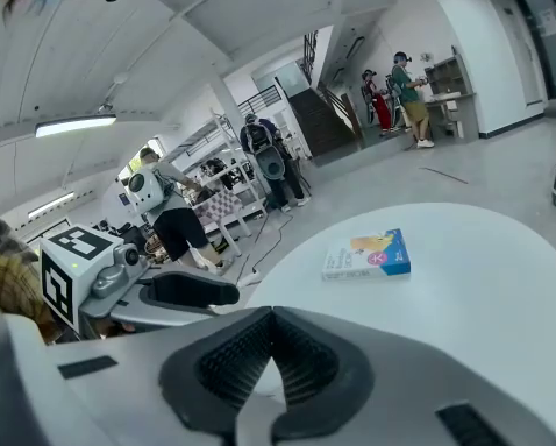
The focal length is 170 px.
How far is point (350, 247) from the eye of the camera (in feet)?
0.94

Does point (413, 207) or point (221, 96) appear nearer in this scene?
point (413, 207)

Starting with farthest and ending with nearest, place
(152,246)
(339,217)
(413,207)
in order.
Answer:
1. (152,246)
2. (339,217)
3. (413,207)

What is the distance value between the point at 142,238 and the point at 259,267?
113.68 inches

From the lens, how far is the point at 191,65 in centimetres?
206.3

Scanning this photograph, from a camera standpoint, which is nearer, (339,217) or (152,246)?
(339,217)

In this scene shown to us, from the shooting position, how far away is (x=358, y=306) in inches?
8.20

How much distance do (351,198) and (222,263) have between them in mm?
1739

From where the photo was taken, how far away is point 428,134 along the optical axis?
2.31 metres

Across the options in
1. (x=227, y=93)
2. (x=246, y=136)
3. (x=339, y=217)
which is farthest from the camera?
(x=227, y=93)

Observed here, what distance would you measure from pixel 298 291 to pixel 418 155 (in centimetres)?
306.2

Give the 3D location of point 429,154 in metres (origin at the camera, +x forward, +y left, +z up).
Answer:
(2.002, -2.225, 0.992)

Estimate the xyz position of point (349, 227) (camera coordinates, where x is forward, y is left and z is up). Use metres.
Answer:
(0.371, -0.157, -0.011)

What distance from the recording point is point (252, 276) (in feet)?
5.15

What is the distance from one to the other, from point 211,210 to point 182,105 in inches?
102.36

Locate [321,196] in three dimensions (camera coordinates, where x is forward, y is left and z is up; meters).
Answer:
(2.647, -0.674, 0.411)

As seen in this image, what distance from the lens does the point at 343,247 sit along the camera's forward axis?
29.5cm

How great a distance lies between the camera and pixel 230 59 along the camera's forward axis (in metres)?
2.26

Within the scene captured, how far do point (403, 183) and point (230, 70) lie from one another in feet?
10.42

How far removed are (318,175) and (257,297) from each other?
318.2 centimetres

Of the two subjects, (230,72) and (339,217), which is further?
(230,72)

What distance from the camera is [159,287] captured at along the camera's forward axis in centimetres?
16.4

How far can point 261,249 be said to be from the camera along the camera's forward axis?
6.579 feet
